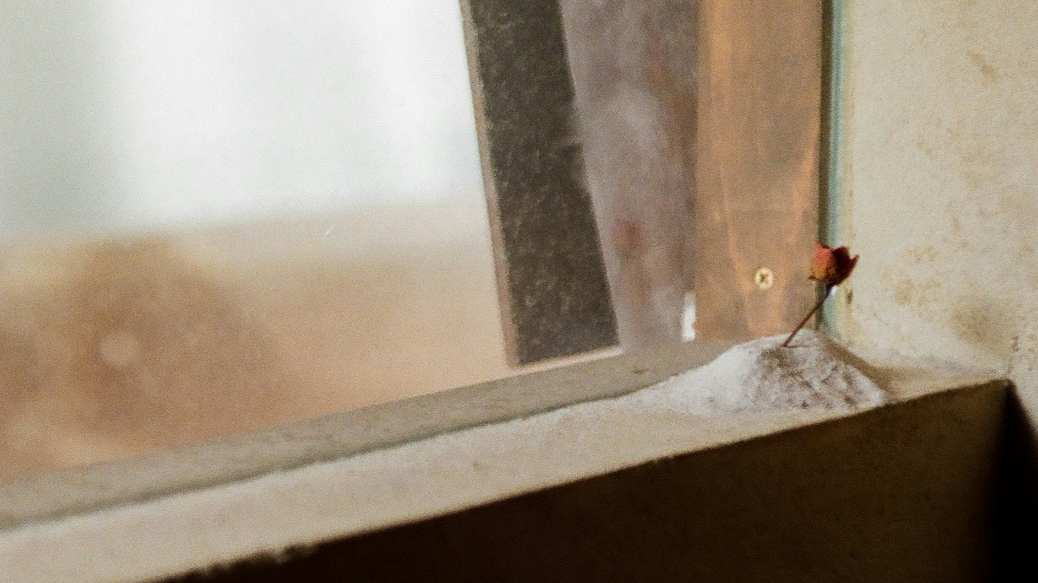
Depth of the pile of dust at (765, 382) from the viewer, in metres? Approx. 0.525m.
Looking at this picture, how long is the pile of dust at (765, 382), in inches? Approx. 3.9in.
